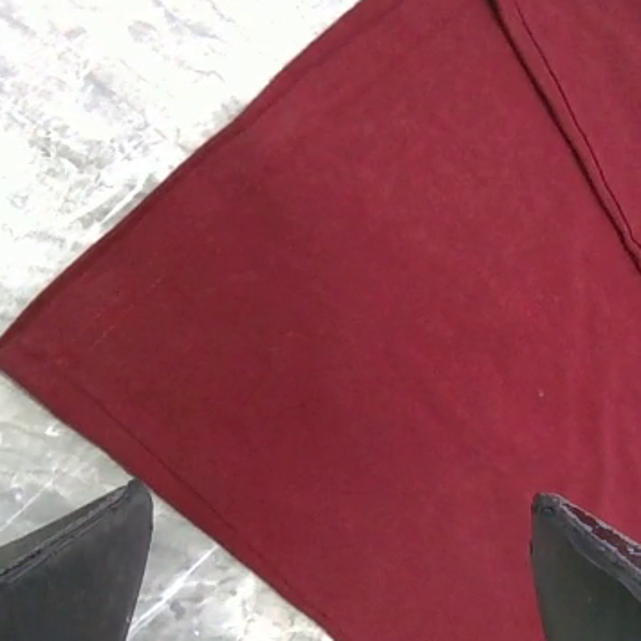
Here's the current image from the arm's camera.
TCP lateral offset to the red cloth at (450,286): 4 cm right.
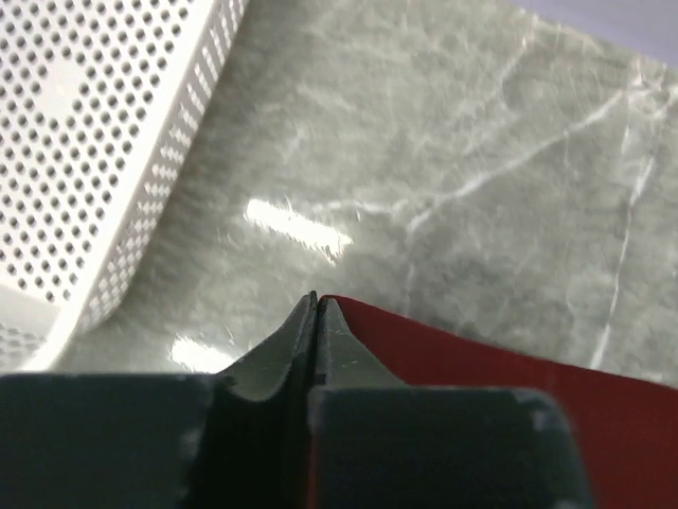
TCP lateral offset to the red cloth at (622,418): 19 cm right.
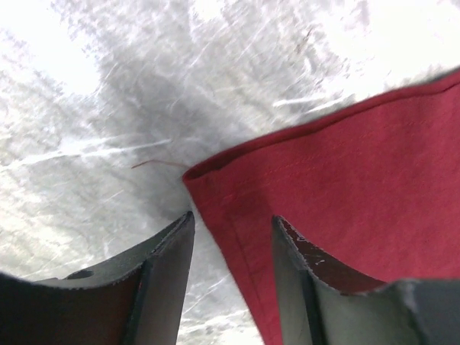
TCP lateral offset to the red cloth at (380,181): 8 cm right.
